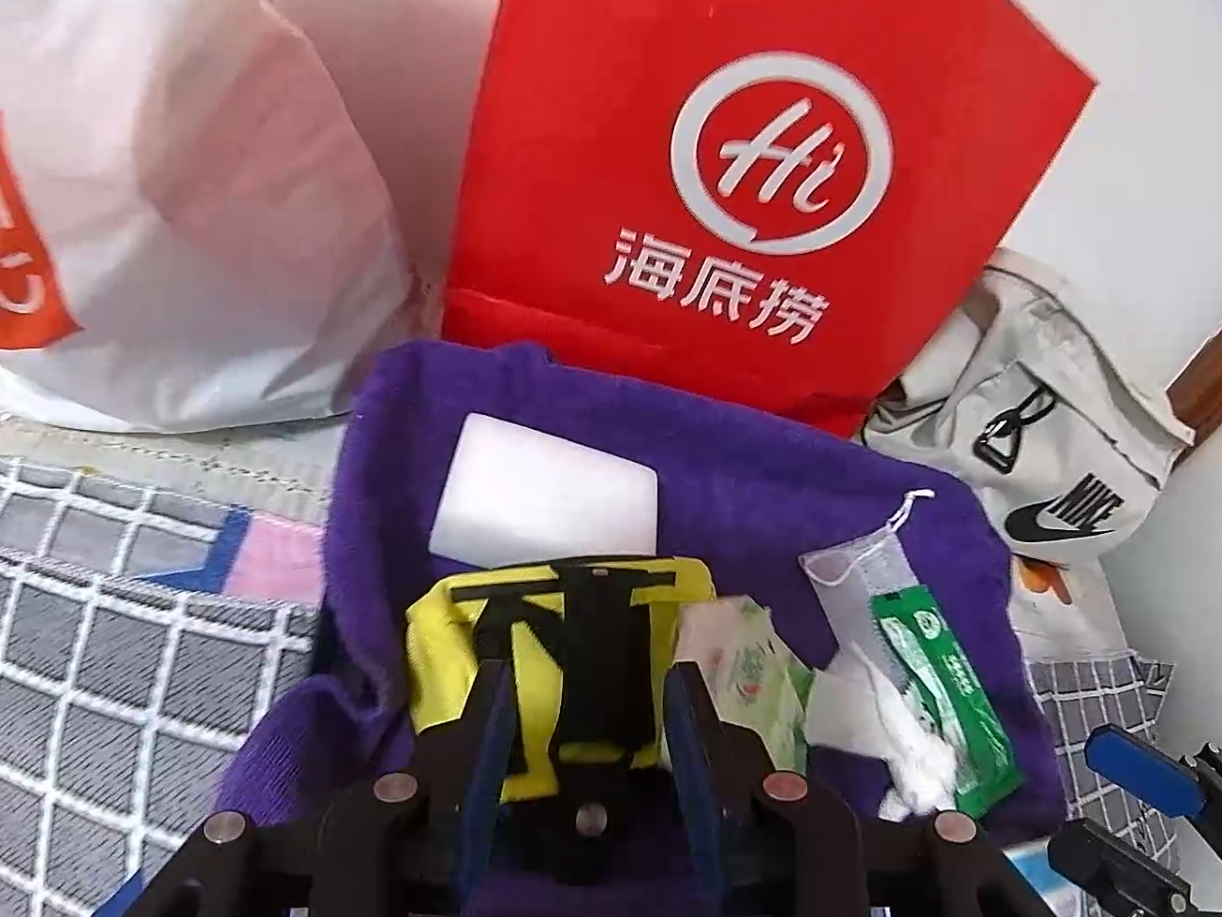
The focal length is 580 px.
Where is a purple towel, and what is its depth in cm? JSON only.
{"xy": [786, 482], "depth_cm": 28.6}
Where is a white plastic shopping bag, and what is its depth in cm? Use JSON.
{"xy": [158, 192], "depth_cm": 10.0}
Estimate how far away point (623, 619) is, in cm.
18.8
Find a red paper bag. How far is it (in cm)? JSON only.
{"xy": [748, 164], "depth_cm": 17.5}
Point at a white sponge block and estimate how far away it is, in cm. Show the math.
Location: (542, 492)
Opposite edges: (446, 481), (657, 540)
Size in pixels = sqrt((657 - 446)^2 + (540 - 481)^2) = 219 px
True size: about 8.0 cm
Depth = focal length * true size / size in pixels = 580 * 8.0 / 219 = 21.2 cm
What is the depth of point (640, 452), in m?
0.263
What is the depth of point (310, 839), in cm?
6.5
